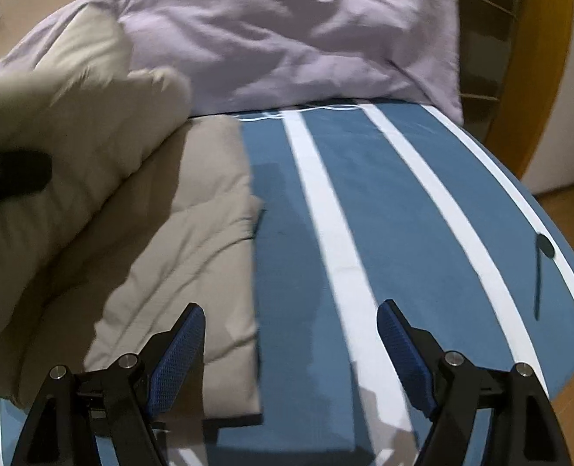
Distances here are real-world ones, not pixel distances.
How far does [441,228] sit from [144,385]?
253 mm

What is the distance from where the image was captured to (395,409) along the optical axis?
13.2 centimetres

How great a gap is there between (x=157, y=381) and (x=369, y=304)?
156 millimetres

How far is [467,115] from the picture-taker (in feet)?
3.456

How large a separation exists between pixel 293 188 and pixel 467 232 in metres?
0.181

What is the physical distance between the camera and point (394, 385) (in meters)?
0.144

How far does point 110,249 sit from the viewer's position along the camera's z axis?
0.150m

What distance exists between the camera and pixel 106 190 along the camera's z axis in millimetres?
142

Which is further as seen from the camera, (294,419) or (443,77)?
(443,77)

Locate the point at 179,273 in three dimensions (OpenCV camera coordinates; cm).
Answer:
(-6.1, 2.3, 14.3)

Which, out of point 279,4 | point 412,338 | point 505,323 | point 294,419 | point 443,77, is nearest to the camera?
point 412,338

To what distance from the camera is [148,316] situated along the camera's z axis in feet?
0.431

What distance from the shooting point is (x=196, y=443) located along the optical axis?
0.410 feet

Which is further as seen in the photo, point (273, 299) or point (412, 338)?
point (273, 299)

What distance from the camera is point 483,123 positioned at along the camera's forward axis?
42.70 inches

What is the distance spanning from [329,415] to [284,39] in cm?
44.3

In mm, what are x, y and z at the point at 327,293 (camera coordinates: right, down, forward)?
(30, 45, 193)
